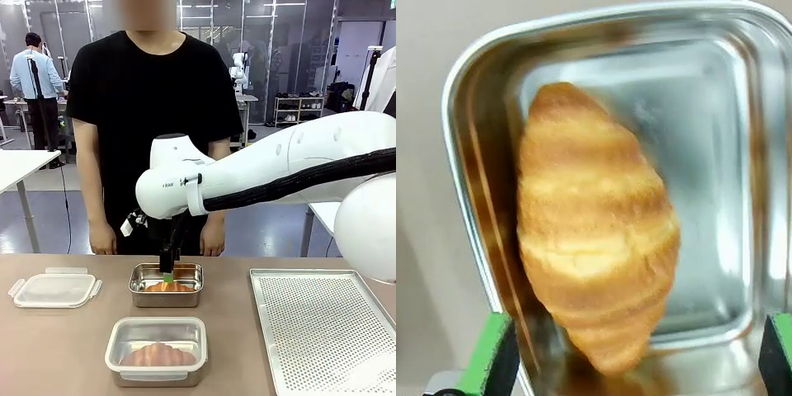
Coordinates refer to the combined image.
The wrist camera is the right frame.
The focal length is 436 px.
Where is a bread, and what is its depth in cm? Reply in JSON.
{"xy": [597, 286], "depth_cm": 16.7}
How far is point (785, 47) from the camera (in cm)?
14.0
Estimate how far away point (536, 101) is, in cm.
16.6
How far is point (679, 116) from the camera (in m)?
0.193
